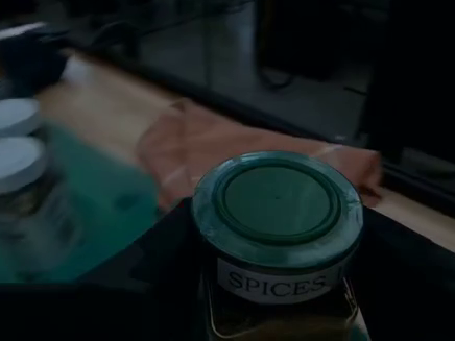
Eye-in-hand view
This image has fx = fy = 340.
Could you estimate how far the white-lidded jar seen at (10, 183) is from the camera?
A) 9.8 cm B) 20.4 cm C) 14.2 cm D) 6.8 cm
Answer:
B
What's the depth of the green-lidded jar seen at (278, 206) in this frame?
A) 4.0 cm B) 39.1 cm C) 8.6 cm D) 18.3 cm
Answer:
C
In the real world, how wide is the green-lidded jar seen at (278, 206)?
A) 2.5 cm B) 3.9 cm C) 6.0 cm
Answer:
B
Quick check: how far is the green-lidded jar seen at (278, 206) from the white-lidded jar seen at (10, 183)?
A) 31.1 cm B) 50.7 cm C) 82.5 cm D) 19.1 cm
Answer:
D
